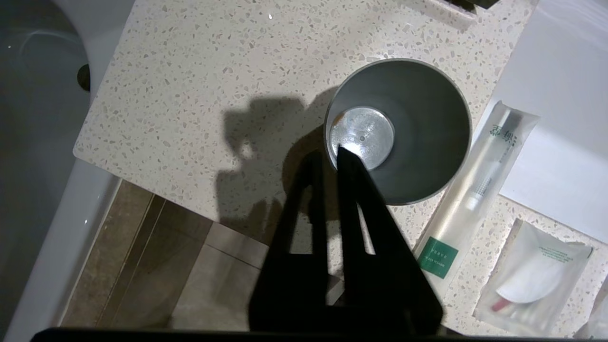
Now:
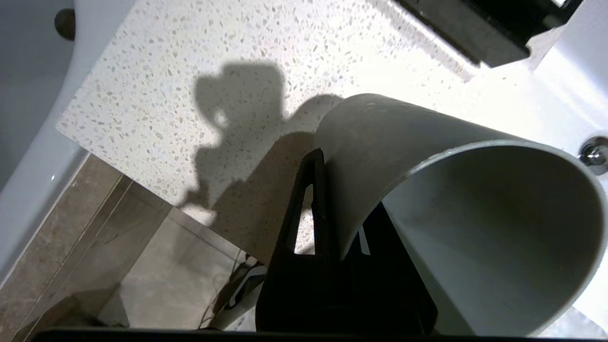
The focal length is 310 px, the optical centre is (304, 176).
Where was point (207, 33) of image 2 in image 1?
[195, 37]
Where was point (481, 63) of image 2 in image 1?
[476, 8]
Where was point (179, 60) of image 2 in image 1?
[174, 68]
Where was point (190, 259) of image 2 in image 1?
[233, 282]
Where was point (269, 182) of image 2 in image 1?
[279, 171]
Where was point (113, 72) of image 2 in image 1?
[116, 92]
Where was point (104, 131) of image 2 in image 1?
[116, 149]
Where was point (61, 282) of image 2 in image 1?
[111, 315]
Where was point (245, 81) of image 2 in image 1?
[239, 75]
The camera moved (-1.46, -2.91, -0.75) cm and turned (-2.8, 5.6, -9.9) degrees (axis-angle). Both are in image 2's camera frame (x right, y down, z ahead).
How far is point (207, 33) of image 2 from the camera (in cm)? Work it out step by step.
In image 1: (195, 37)
Lens distortion: small
Corrected for the turn = (195, 37) rotated by (2.8, -5.6, 9.9) degrees = (185, -8)
Shift in y = -8 - 33 = -41 px
Pixels from centre = -8 - 176 = -184 px
Depth = (focal length × move down - pixels from centre × move ahead) / shift = (310 × (-2.91) - (-184) × (-0.75)) / (-41) = (-902.1 - 138) / (-41) = -1040.1 / (-41) = 25.4 cm
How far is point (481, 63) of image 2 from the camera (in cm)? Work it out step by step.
In image 1: (476, 8)
Lens distortion: small
Corrected for the turn = (476, 8) rotated by (2.8, -5.6, 9.9) degrees = (468, 26)
Shift in y = 26 - 63 = -37 px
Pixels from centre = 26 - 176 = -150 px
Depth = (focal length × move down - pixels from centre × move ahead) / shift = (310 × (-2.91) - (-150) × (-0.75)) / (-37) = (-902.1 - 112.5) / (-37) = -1014.6 / (-37) = 27.4 cm
